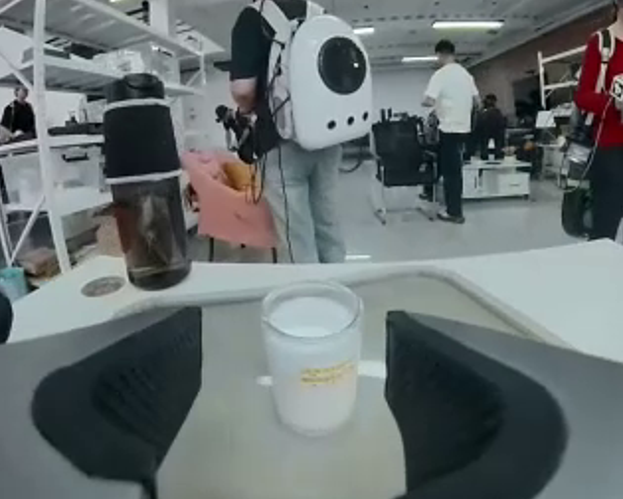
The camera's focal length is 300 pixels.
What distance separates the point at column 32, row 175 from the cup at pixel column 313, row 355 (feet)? Around 6.6 ft
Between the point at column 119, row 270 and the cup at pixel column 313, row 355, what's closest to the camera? The cup at pixel column 313, row 355
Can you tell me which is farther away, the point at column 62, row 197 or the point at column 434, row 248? The point at column 434, row 248
